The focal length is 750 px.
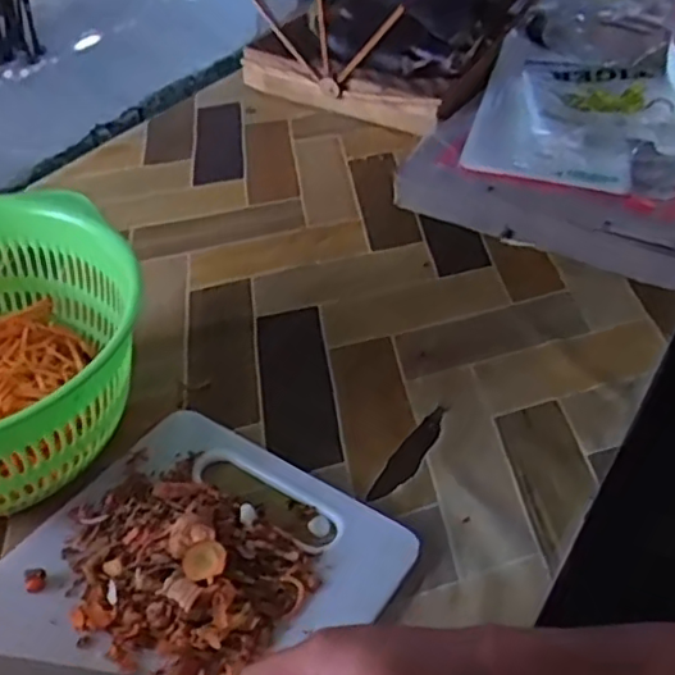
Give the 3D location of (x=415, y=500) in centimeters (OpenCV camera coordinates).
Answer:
(5.0, 10.5, 47.6)

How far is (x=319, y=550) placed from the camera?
442 mm

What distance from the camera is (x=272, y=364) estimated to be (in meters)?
0.575

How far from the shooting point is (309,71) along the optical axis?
85.7 cm

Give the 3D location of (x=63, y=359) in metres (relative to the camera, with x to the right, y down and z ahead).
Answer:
(-0.185, 0.015, 0.512)

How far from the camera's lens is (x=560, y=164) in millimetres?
713

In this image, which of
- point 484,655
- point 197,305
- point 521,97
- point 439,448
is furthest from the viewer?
point 521,97

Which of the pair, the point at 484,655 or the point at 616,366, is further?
the point at 616,366

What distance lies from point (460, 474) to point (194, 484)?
0.174 m

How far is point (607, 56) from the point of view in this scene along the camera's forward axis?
82.5 centimetres

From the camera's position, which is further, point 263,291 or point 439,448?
point 263,291

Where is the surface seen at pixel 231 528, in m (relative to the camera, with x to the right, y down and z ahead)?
(-0.063, 0.113, 0.440)

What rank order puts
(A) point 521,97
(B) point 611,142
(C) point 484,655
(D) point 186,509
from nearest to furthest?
(C) point 484,655, (D) point 186,509, (B) point 611,142, (A) point 521,97

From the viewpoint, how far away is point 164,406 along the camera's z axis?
21.46 inches

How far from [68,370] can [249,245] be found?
0.215 meters

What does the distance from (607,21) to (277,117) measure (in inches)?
15.18

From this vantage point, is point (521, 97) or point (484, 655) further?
point (521, 97)

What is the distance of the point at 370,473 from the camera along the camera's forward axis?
503 millimetres

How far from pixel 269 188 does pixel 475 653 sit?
1.752ft

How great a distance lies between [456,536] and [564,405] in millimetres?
144

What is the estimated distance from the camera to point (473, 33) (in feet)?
2.965

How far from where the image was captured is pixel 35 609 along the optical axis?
1.353ft

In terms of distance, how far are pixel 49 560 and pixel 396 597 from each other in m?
0.204
